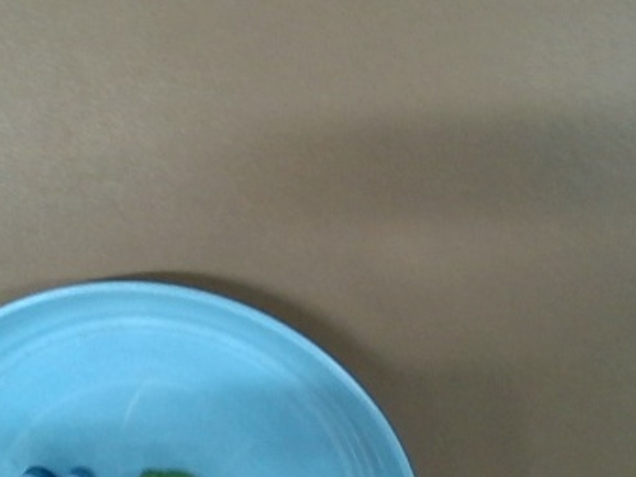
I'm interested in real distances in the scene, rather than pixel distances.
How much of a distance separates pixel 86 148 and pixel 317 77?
0.080 meters

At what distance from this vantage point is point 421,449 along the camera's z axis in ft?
0.869

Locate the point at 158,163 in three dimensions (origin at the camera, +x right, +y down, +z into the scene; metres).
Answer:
(-0.055, -0.025, 0.246)

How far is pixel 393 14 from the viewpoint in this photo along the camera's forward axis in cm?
24.6

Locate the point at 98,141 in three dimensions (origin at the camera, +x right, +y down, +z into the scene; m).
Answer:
(-0.074, -0.033, 0.244)

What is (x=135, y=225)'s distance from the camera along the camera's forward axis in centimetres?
24.8

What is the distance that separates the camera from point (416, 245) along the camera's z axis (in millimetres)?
256

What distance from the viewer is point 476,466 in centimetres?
26.7

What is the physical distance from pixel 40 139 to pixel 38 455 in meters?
0.114

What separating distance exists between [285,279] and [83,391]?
0.271 ft

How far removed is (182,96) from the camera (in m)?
0.244

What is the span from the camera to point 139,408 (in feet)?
0.821

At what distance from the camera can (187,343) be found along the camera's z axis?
246 millimetres

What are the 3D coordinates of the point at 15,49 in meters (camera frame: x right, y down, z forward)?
(-0.100, -0.063, 0.238)

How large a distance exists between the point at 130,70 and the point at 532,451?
0.196 metres

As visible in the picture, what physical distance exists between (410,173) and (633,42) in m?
0.081

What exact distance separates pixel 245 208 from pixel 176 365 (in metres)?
0.060

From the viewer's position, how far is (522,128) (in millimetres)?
254
